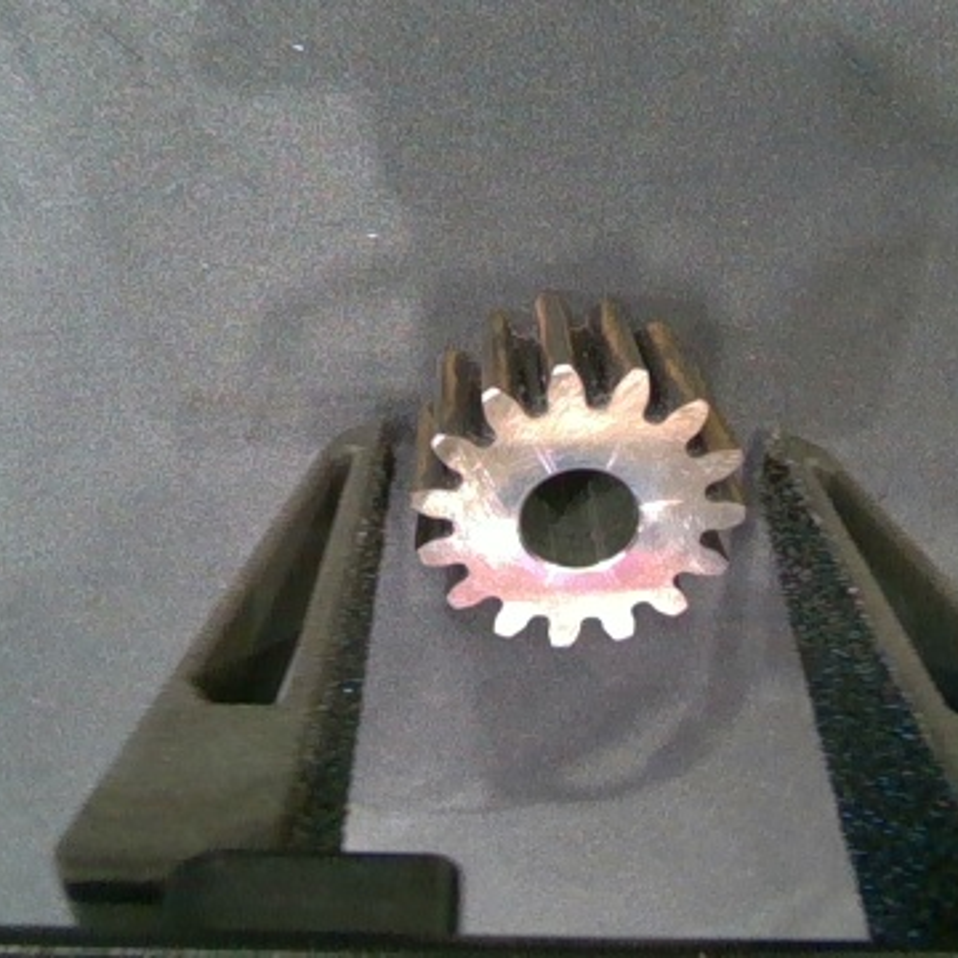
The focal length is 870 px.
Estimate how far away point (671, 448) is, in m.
0.10
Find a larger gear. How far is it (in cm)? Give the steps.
Location: (642, 461)
Edge pixels: (419, 471), (738, 471)
Apparent span = 738 - 419 = 319 px
True span ≈ 3.8 cm
Distance from the camera = focal length · true span / apparent span = 870 · 3.8 / 319 = 10.4 cm
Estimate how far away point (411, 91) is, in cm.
10.2
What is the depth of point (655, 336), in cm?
11.4
